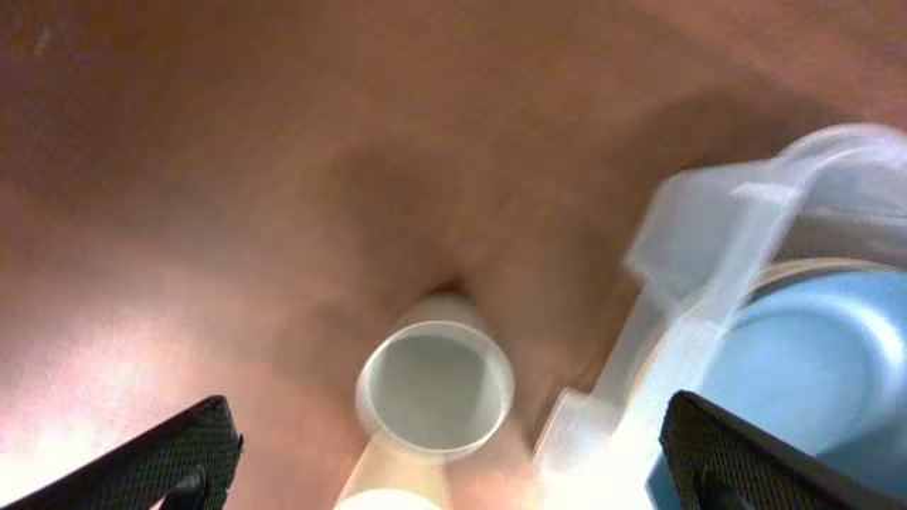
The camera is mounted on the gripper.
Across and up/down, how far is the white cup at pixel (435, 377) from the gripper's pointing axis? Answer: 1.3 cm to the left, 13.2 cm down
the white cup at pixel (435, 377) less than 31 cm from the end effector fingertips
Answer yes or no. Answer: yes
